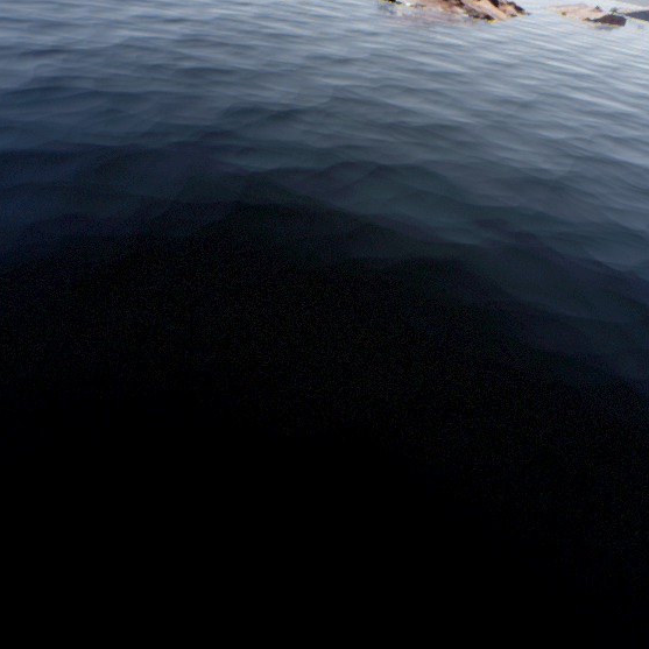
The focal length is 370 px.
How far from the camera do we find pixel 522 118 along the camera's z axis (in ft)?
120

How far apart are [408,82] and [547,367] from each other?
122 ft

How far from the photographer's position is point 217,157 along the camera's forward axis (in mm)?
21372

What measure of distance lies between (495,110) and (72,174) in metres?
37.2

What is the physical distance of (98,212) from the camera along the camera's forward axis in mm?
16067

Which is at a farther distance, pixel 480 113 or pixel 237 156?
pixel 480 113

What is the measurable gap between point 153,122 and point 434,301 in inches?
814

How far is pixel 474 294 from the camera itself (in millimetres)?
16288

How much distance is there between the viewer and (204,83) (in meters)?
29.9

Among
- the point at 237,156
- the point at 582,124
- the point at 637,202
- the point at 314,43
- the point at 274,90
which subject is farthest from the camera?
the point at 314,43

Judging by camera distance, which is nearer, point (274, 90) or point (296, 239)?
point (296, 239)

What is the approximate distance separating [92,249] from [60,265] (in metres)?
1.30

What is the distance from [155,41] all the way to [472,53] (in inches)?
1794

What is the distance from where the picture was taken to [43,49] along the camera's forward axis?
29498mm

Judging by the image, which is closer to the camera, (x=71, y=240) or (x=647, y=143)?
(x=71, y=240)

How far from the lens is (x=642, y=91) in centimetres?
5583

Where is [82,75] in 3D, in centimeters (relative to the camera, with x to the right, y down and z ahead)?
(-1759, -1808, 2701)

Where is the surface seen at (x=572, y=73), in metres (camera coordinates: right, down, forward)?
(36.64, -37.09, 57.21)

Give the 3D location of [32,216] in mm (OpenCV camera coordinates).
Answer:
(-12119, -4497, 15220)

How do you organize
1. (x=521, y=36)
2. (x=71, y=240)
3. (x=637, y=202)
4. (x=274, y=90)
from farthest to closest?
(x=521, y=36) > (x=274, y=90) > (x=637, y=202) > (x=71, y=240)

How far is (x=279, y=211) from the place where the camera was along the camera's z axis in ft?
60.3

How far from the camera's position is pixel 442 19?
79.4 meters

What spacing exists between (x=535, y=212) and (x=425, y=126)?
12.9 m
